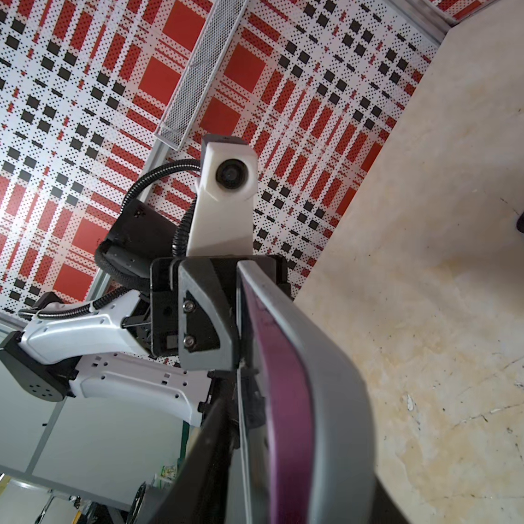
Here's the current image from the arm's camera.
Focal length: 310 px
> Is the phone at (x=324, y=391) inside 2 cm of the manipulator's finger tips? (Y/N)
N
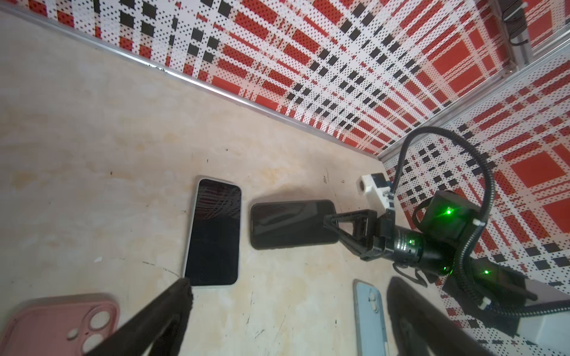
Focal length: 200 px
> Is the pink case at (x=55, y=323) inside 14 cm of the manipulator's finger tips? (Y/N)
N
